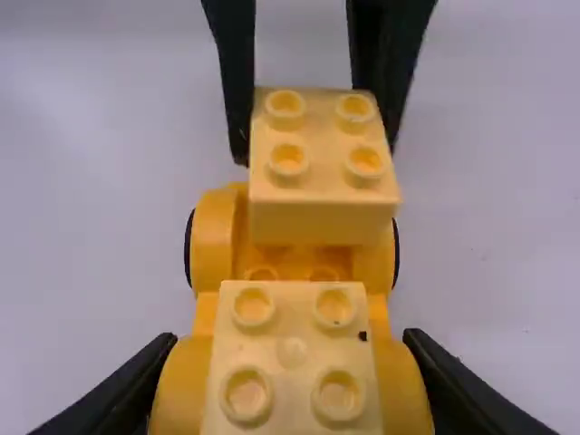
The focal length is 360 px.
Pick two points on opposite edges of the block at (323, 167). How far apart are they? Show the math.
True size ≈ 4.0 cm
Endpoints: (323, 244), (325, 90)
Size in the image = √((325 − 323)² + (244 − 90)²) = 154 px
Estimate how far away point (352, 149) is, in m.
0.079
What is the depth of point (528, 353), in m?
0.108
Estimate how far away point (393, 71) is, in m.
0.085
